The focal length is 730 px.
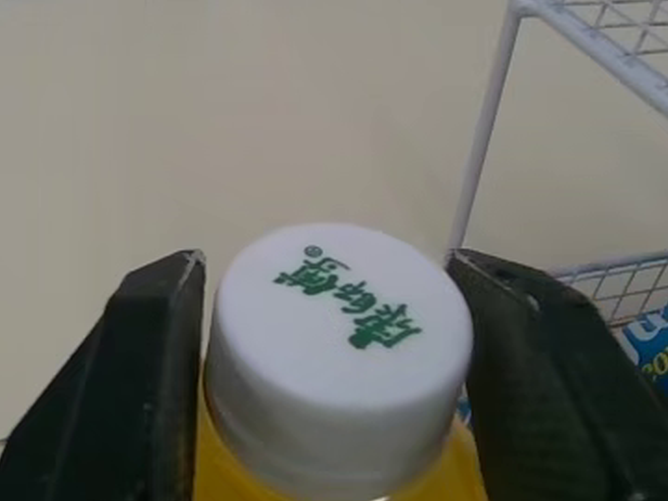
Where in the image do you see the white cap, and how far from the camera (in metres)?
[336,314], 0.081 metres

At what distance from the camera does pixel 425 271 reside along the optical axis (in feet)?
0.29

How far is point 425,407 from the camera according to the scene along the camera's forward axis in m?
0.07

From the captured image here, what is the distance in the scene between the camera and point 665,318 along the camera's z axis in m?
0.20

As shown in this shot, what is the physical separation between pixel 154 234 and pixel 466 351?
26.0 centimetres

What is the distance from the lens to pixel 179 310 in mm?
80

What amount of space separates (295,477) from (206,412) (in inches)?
0.52

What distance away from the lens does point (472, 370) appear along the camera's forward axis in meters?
0.09

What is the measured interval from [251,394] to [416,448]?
0.060ft

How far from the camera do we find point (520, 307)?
83 millimetres

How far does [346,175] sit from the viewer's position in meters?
0.37

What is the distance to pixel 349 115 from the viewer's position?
16.47 inches

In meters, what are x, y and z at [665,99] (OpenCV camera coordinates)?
(0.063, -0.029, 0.142)

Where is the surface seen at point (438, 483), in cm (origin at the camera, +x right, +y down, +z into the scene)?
(1.3, 2.9, 9.5)

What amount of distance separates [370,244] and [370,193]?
273 millimetres
